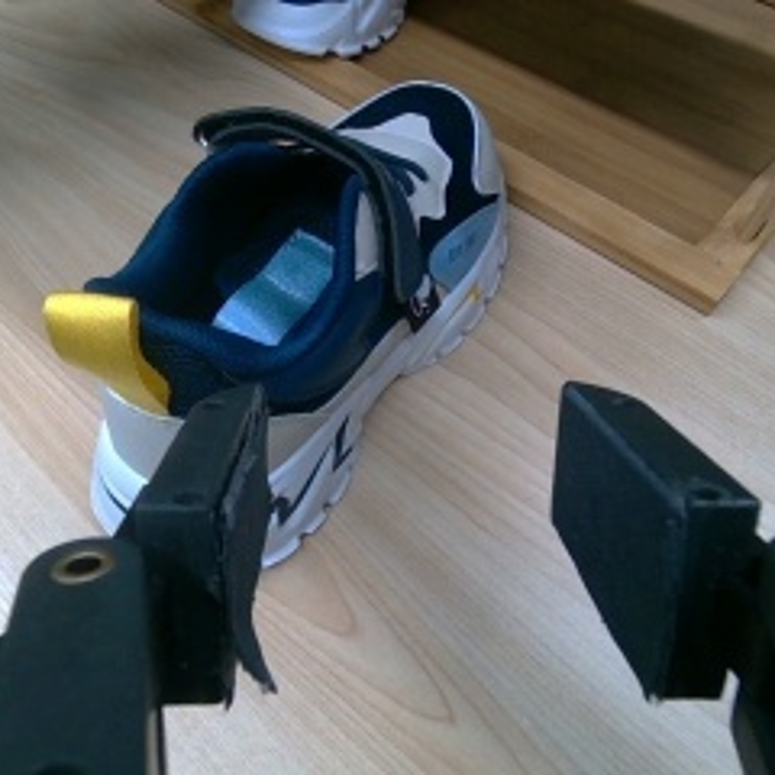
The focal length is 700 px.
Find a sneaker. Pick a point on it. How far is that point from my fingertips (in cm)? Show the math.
Where the fingertips would meet: at (409, 428), depth ≈ 11.2 cm
Sneaker: at (292, 208), depth ≈ 24.5 cm
Ahead = object depth − fingertip depth = 24.5 − 11.2 = 13.3 cm
Right of the fingertips ≈ -3.0 cm
Down from the fingertips ≈ -6.9 cm
Distance = √(ahead² + right² + down²) = √(13.3² + (-3.0)² + (-6.9)²) = 15.3 cm
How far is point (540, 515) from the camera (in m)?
0.243
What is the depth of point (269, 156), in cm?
22.6
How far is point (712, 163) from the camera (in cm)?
32.1
